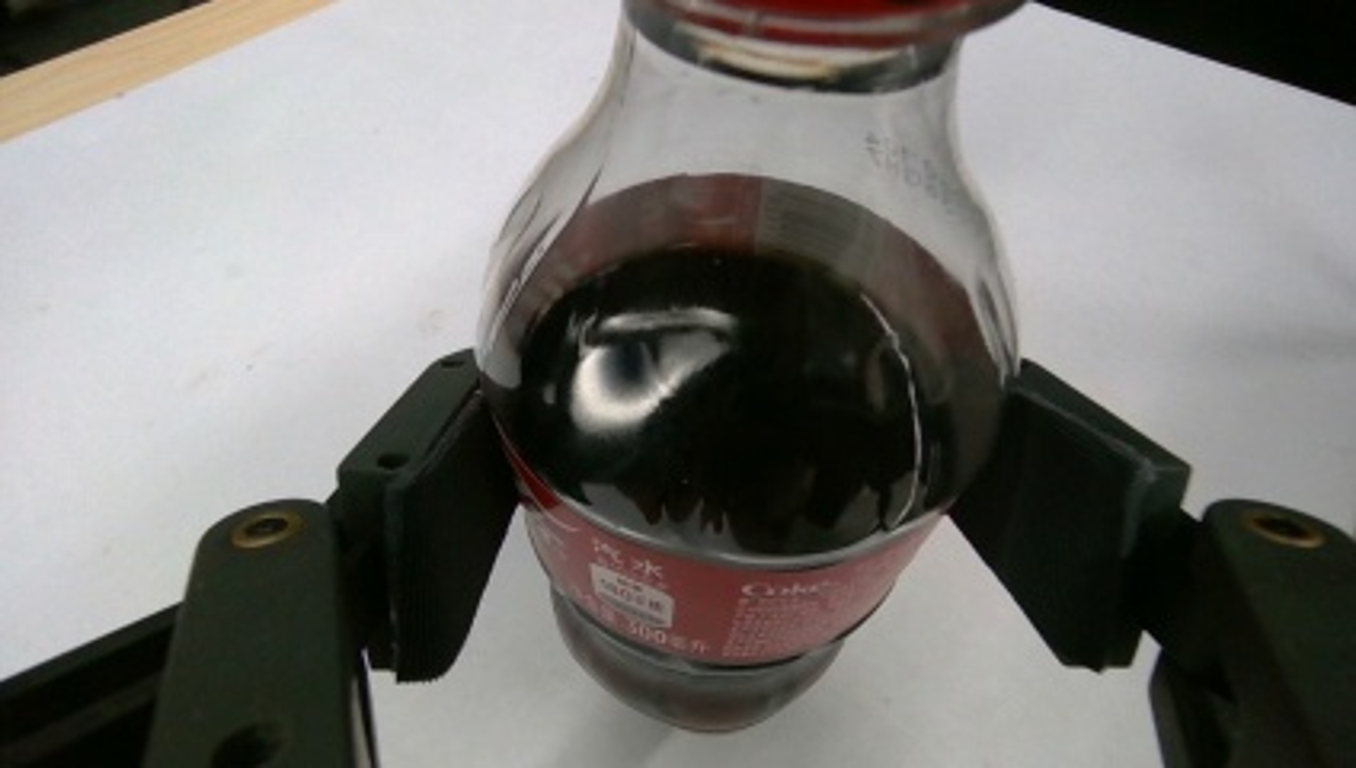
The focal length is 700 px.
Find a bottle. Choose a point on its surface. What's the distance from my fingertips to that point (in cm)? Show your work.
Where the fingertips would meet: at (737, 430), depth ~ 11.4 cm
Bottle: at (746, 344), depth ~ 6.9 cm
Ahead = object depth - fingertip depth = 6.9 - 11.4 = -4.5 cm
Right of the fingertips ~ -0.3 cm
Down from the fingertips ~ -1.1 cm
Straight-line distance = sqrt(ahead**2 + right**2 + down**2) = sqrt((-4.5)**2 + (-0.3)**2 + (-1.1)**2) = 4.6 cm
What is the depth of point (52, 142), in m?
0.299
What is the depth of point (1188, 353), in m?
0.253
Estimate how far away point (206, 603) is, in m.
0.060
